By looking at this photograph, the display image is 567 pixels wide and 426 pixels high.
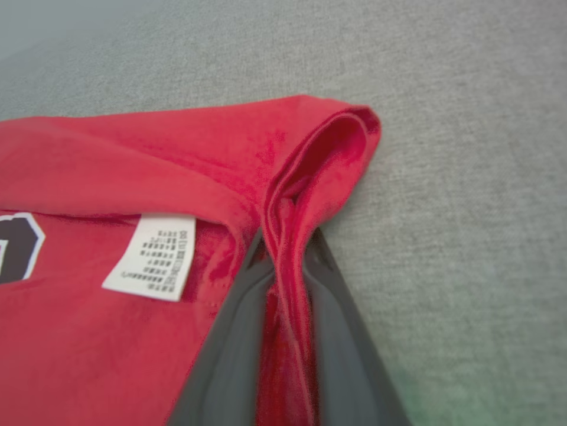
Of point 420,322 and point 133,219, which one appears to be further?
point 133,219

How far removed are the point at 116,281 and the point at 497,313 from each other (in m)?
0.122

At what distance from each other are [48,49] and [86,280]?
28.6cm

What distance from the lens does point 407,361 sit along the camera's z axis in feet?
0.247

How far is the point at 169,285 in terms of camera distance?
99mm

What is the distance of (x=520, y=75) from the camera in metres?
0.106

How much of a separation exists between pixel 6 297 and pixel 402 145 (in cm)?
16.8

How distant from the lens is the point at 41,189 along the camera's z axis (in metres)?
0.133

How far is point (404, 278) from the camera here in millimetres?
84

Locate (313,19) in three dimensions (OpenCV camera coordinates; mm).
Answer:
(17, -108, 158)

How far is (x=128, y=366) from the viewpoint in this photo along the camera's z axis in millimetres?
90

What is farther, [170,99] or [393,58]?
[170,99]

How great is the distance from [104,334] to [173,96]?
118 millimetres

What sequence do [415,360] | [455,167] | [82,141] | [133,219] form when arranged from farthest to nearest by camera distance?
[82,141] → [133,219] → [455,167] → [415,360]

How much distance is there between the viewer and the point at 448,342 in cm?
7.5

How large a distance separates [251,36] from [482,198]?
0.492ft

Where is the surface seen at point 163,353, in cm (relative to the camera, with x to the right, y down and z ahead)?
(-3.7, 4.3, 9.0)

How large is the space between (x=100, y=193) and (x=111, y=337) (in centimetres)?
6.0

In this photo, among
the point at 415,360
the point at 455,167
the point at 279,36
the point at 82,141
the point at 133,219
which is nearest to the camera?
the point at 415,360

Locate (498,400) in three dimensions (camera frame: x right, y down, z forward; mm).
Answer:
(53, 46, 67)

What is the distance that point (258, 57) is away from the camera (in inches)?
5.99

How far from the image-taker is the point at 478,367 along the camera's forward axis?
7.1 cm

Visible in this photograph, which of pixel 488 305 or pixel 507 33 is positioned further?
pixel 507 33
